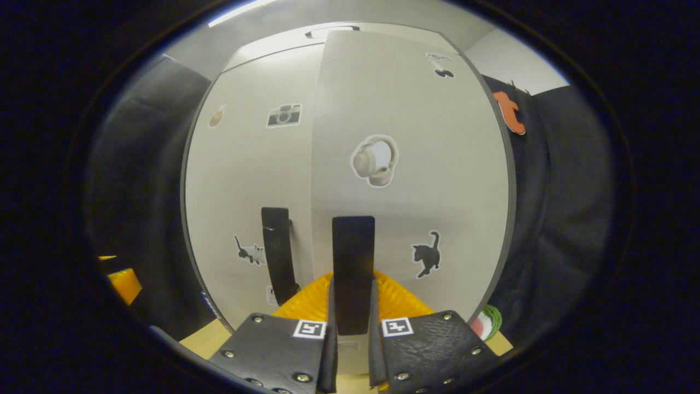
distance from the surface at 297,179 to the surface at 411,224: 5.2 inches.
the surface at 297,179 depth from viewpoint: 7.2 inches.
range to the surface at 411,224: 6.7 inches.
